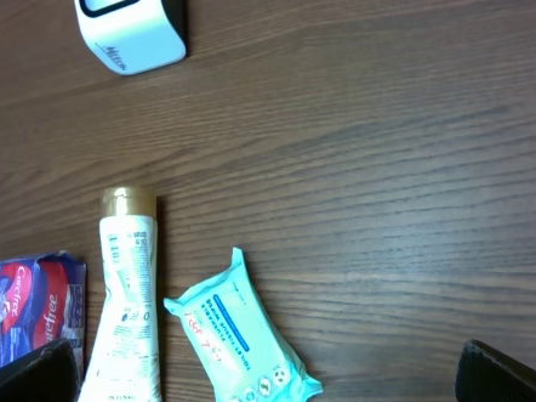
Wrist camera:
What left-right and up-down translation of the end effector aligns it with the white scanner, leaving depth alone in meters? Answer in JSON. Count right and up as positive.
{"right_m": -0.122, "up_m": 0.078}

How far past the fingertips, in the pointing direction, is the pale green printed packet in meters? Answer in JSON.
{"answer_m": 0.133}

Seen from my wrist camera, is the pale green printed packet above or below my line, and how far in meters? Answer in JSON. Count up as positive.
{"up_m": -0.153}

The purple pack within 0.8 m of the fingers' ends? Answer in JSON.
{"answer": true}

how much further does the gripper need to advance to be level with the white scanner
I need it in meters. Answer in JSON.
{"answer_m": 0.319}

